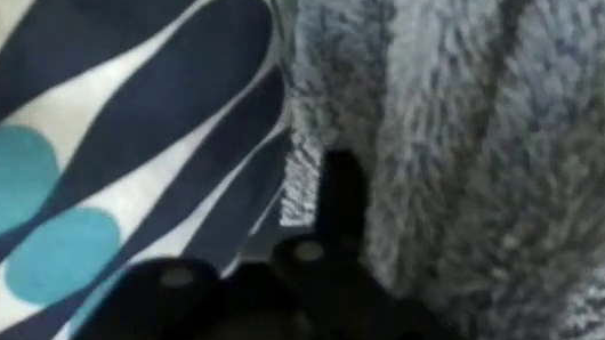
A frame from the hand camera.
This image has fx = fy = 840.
- dist the point at column 95, row 11 to the point at column 518, row 304 in mm?
- About 70 mm.
- which one is more distant the point at column 7, row 14 or the point at column 114, row 235
- The point at column 114, row 235.
- How far into the scene is the point at column 2, row 19, counting from the camera in mm?
- About 106 mm.
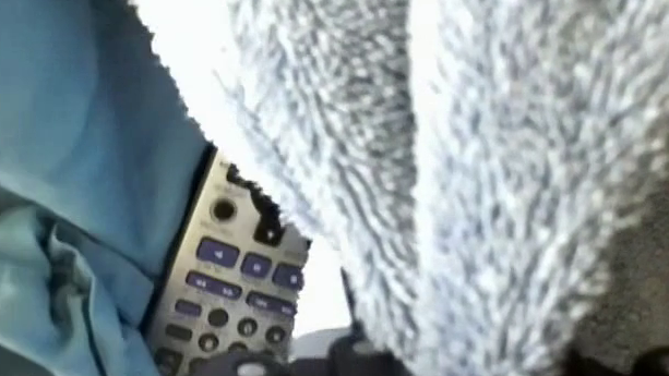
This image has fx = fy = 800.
- dist the silver remote control at column 230, row 284 to the point at column 645, row 40 in mm?
- About 164 mm.
- which one is more distant the point at column 645, row 40 or the silver remote control at column 230, row 284
- The silver remote control at column 230, row 284.
- How far into the scene is the point at column 57, row 289, counting from the camera in mm?
- About 220 mm.
